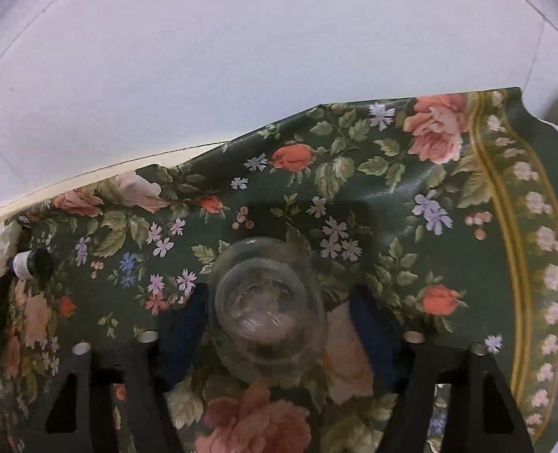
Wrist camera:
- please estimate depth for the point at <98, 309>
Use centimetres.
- The camera is 11.6cm from the point at <98, 309>.
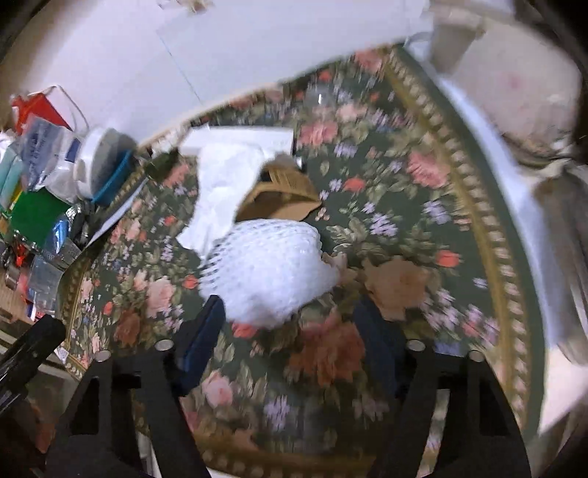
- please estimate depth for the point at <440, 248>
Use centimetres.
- The camera is 15.7cm from the point at <440, 248>.
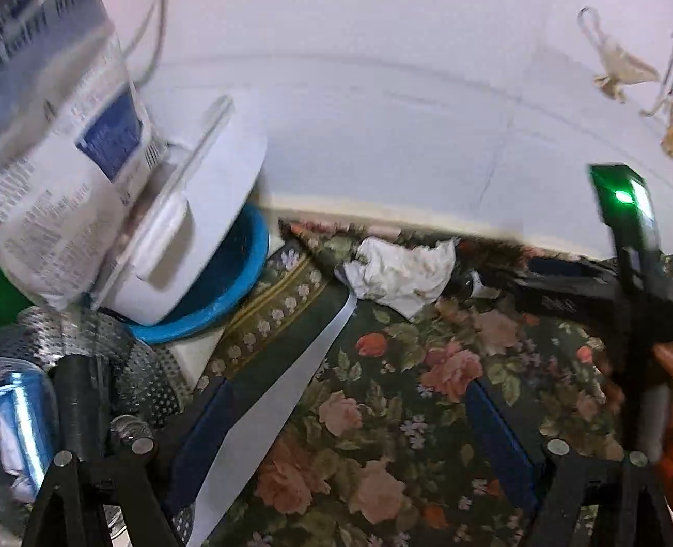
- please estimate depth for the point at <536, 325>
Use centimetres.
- The camera is 28.4cm from the point at <536, 325>.
